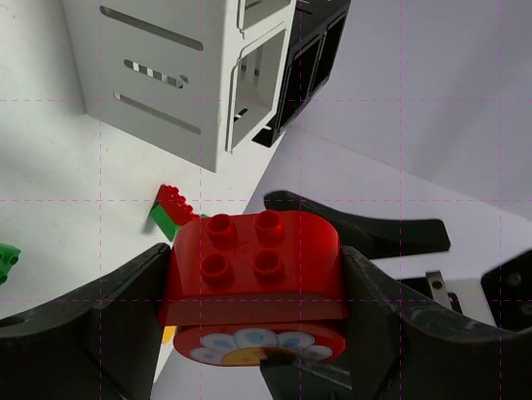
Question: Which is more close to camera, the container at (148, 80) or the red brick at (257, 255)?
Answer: The red brick

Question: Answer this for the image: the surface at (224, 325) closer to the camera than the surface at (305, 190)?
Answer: Yes

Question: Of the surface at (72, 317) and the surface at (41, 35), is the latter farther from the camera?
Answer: Yes

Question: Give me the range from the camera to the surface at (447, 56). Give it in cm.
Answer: 60.5 centimeters

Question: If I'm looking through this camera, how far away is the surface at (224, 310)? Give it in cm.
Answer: 11.7 centimeters

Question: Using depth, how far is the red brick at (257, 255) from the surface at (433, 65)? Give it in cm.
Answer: 64.0 centimeters

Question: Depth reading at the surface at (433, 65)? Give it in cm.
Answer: 63.7 centimeters

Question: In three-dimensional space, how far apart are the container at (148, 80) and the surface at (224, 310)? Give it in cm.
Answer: 20.1 centimeters

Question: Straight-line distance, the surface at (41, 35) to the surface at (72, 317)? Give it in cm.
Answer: 25.2 centimeters

